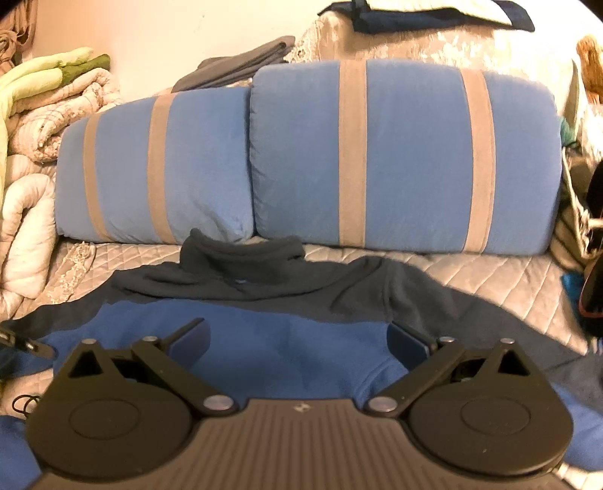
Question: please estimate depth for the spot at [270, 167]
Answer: roughly 45.7 centimeters

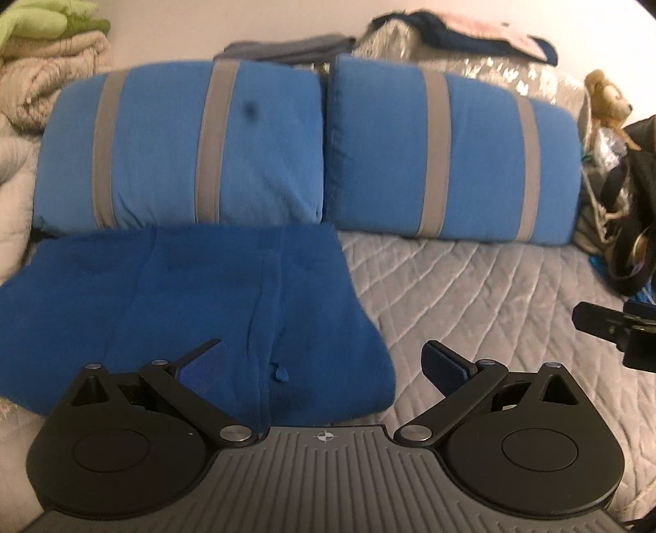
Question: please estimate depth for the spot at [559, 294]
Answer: roughly 39.5 centimeters

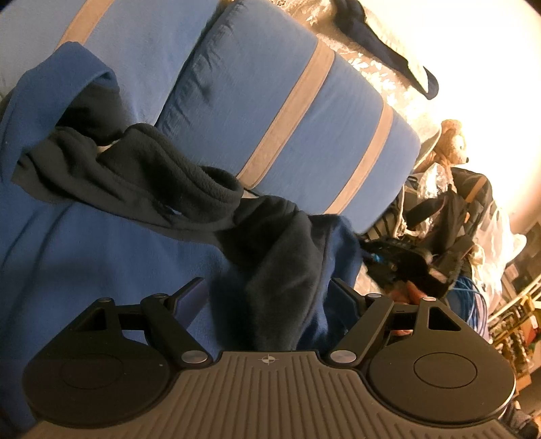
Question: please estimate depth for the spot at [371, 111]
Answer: roughly 45.5 centimeters

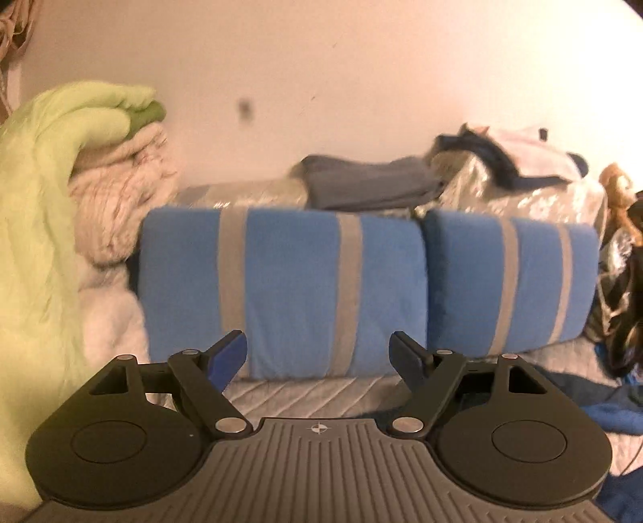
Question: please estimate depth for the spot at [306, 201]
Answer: roughly 61.1 centimeters

